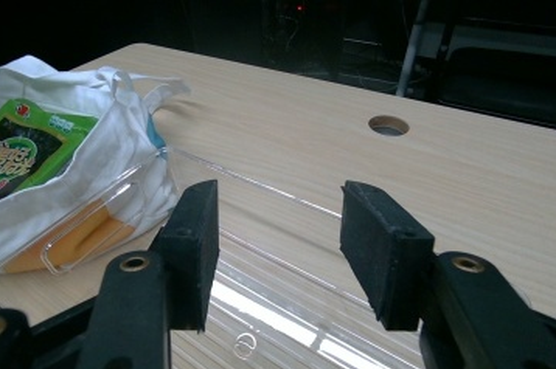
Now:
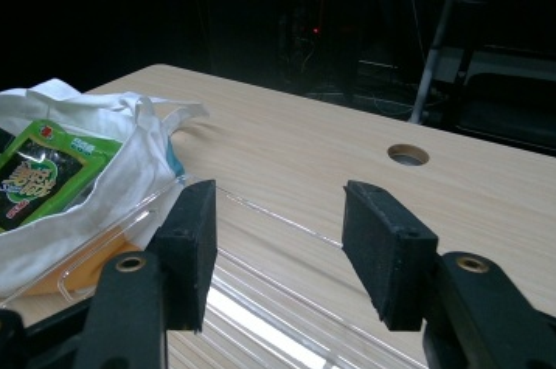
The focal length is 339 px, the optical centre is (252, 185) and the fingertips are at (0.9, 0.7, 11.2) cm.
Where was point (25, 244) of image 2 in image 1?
[5, 218]
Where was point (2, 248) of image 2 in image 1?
out of view
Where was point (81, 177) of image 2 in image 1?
[61, 154]
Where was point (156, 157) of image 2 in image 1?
[135, 131]
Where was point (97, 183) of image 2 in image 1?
[75, 156]
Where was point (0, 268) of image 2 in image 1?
out of view
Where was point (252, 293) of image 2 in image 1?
[238, 263]
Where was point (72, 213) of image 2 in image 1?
[51, 185]
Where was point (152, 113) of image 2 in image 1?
[132, 89]
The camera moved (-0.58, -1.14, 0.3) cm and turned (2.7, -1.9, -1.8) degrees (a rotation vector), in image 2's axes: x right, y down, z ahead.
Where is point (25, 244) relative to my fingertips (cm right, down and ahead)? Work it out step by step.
Same point in image 1: (5, 218)
Lens distortion: small
Corrected for the turn = (5, 218) rotated by (-2.7, 1.9, 1.8) degrees = (19, 226)
Parallax in y = 226 − 244 = -18 px
Pixels from centre = 226 − 185 = 41 px
Depth = (focal length × move down − pixels from centre × move ahead) / parallax = (339 × (-1.14) − 41 × 0.3) / (-18) = (-386.46 − 12.3) / (-18) = -398.76 / (-18) = 22.2 cm
Right of the camera ≈ -15.1 cm
Down from the camera ≈ 3.9 cm
From the fingertips = (right, down, depth) − fingertips = (-15.1, 3.9, 22.2) − (0.9, 0.7, 11.2) = (-16.0, 3.2, 11.0) cm
Would closing now pinch that exact spot? no
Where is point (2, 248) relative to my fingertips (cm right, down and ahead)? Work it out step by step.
Same point in image 1: out of view, so can't triangulate
Depth by eye ≈ 21.5 cm
Right of the camera ≈ -16.1 cm
Down from the camera ≈ 4.1 cm
From the fingertips = (right, down, depth) − fingertips = (-16.1, 4.1, 21.5) − (0.9, 0.7, 11.2) = (-17.0, 3.4, 10.3) cm
Would closing now pinch that exact spot? no
